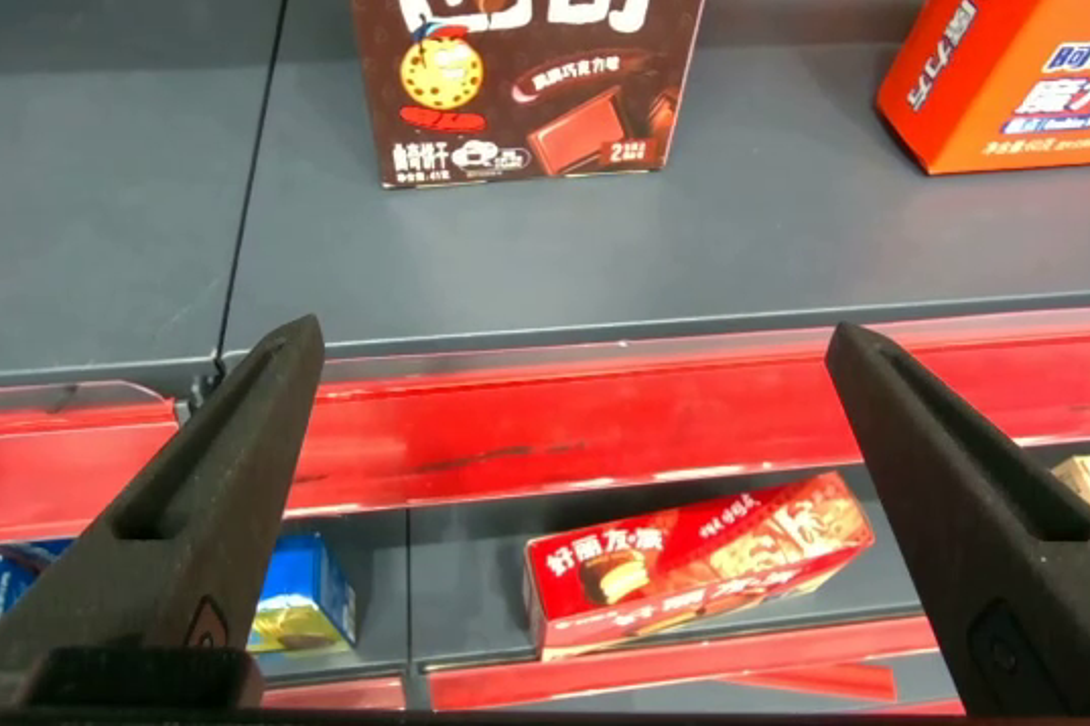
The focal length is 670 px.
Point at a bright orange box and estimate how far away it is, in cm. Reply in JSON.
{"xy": [1044, 78], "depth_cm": 19.2}
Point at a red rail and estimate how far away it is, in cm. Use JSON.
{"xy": [595, 420], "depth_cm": 18.6}
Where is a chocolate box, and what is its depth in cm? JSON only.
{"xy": [534, 88], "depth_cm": 18.4}
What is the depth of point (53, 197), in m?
0.206
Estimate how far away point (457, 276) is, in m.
0.191
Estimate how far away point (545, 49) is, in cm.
17.5
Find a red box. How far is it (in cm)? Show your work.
Location: (701, 564)
Edges: (536, 600), (869, 525)
Span in pixels = sqrt((869 - 536)^2 + (600 - 525)^2) = 341 px
Physical span: about 24.1 cm
Distance from the camera = focal length * physical span / span in pixels = 670 * 24.1 / 341 = 47.4 cm
